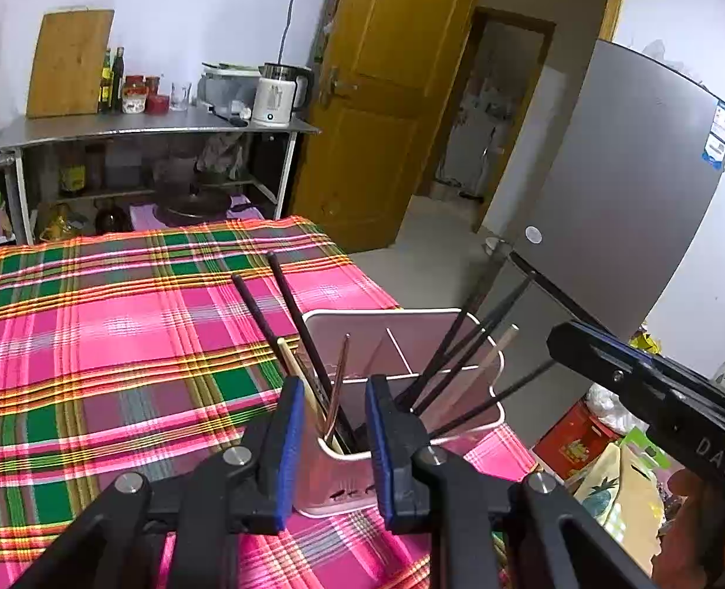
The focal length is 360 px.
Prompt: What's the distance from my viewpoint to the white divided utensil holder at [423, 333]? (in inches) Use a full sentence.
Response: The white divided utensil holder at [423, 333] sits 11.4 inches from the camera.

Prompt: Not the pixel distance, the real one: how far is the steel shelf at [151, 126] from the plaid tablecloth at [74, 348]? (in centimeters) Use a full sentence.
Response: The steel shelf at [151, 126] and the plaid tablecloth at [74, 348] are 94.7 centimeters apart.

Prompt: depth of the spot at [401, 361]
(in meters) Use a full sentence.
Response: In camera coordinates, the spot at [401, 361] has a depth of 0.258 meters.

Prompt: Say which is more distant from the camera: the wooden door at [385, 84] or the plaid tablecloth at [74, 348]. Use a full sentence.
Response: Comparing how far the wooden door at [385, 84] and the plaid tablecloth at [74, 348] are from the camera, the farther is the wooden door.

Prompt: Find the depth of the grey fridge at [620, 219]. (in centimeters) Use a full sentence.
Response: Relative to the camera, the grey fridge at [620, 219] sits at a depth of 79.6 centimeters.

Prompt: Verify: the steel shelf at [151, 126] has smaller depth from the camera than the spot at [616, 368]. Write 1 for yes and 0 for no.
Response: 0

